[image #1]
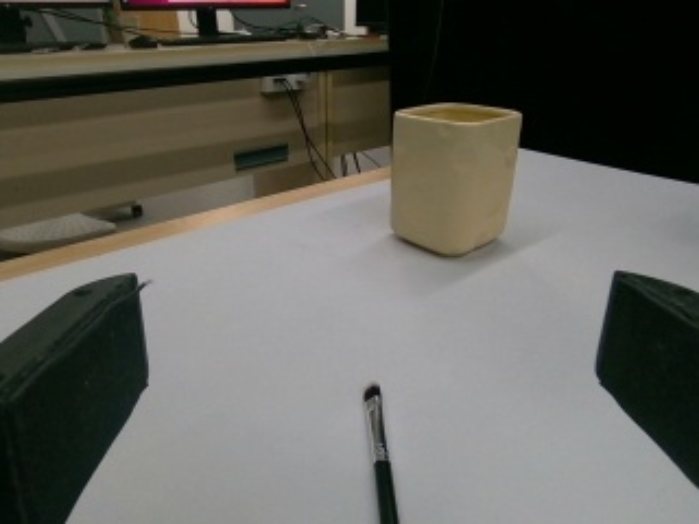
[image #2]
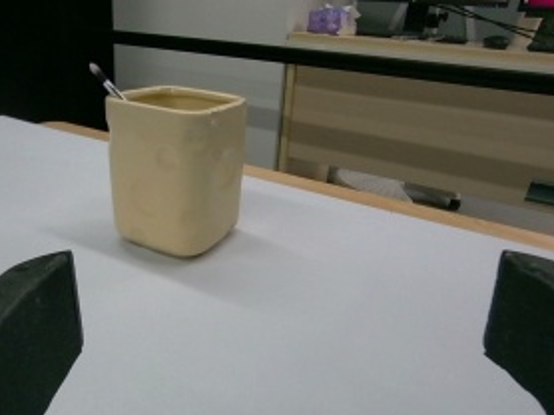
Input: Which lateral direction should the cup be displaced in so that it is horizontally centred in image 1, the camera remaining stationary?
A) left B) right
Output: A
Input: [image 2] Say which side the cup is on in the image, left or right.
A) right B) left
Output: B
